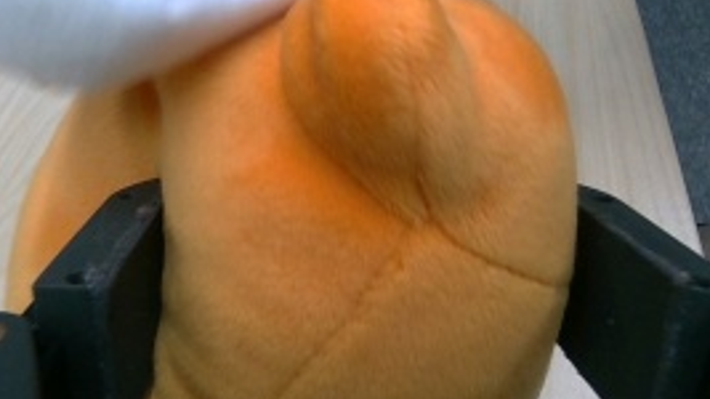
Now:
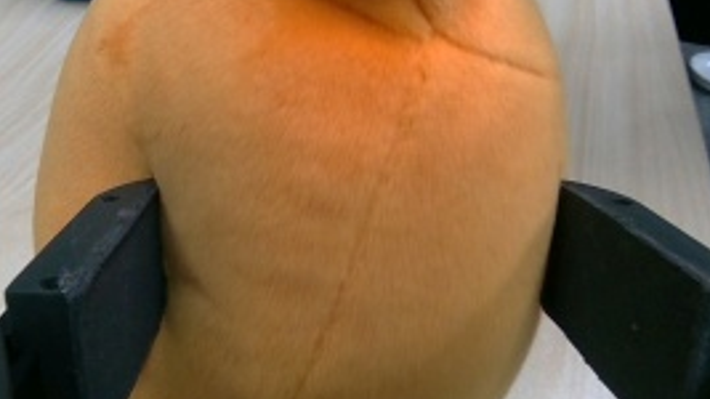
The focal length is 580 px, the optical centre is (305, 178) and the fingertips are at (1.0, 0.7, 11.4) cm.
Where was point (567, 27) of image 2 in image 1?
out of view
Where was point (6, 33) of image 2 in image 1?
out of view
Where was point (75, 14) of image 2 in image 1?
[1, 71]
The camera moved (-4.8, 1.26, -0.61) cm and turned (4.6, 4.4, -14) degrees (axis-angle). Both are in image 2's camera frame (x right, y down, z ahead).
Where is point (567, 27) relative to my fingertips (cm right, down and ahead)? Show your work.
Match in image 1: out of view, so can't triangulate
Estimated depth ≈ 32.2 cm
Right of the camera ≈ 14.7 cm
Down from the camera ≈ -8.4 cm
From the fingertips = (right, down, depth) − fingertips = (14.7, -8.4, 32.2) − (1.0, 0.7, 11.4) = (13.7, -9.1, 20.8) cm
Between the fingers? no
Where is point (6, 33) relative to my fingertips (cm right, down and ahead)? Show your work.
Match in image 1: out of view, so can't triangulate
Estimated depth ≈ 30.6 cm
Right of the camera ≈ -15.9 cm
Down from the camera ≈ -7.8 cm
From the fingertips = (right, down, depth) − fingertips = (-15.9, -7.8, 30.6) − (1.0, 0.7, 11.4) = (-16.9, -8.5, 19.2) cm
Between the fingers? no
